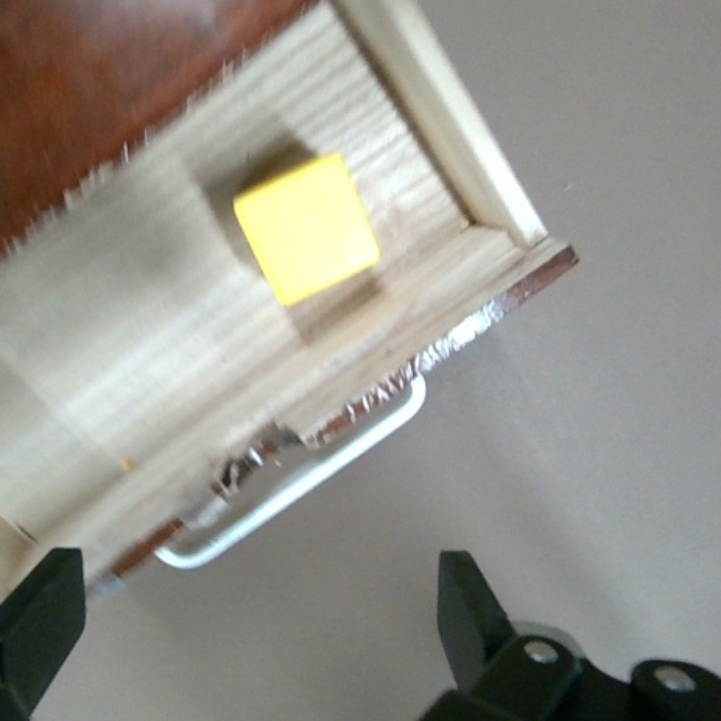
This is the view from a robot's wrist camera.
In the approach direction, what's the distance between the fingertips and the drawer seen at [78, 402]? around 15.4cm
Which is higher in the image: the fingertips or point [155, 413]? point [155, 413]
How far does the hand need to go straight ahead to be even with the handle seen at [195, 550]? around 16.9cm
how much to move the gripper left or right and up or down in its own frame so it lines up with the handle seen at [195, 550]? 4.8cm to the left and 6.3cm down
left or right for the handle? left
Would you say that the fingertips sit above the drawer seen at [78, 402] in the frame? no
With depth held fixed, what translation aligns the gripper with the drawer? 10.6cm to the left and 2.3cm up
